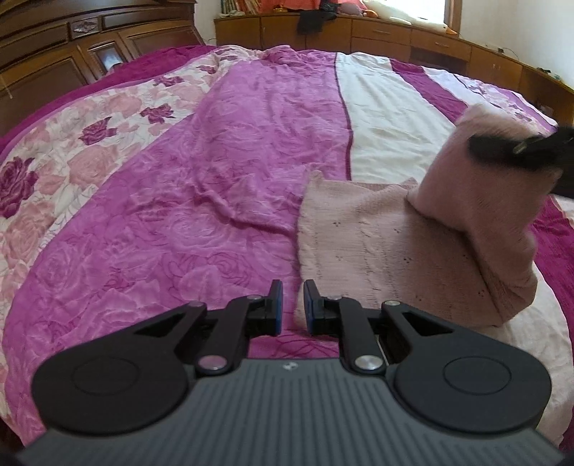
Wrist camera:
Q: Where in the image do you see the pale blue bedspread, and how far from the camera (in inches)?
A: I can't spot any pale blue bedspread.
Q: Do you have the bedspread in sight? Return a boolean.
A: True
